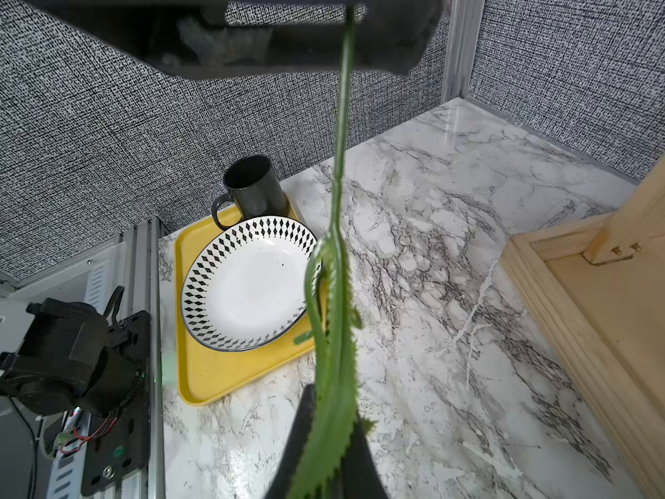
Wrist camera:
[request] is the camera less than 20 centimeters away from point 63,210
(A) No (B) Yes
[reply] A
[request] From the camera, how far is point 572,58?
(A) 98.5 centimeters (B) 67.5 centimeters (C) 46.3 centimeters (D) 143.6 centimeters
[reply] C
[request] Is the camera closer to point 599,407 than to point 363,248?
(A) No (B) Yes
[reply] B
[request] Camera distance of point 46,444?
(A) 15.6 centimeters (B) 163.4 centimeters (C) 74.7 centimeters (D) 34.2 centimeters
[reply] D
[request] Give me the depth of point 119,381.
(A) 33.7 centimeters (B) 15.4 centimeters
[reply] A
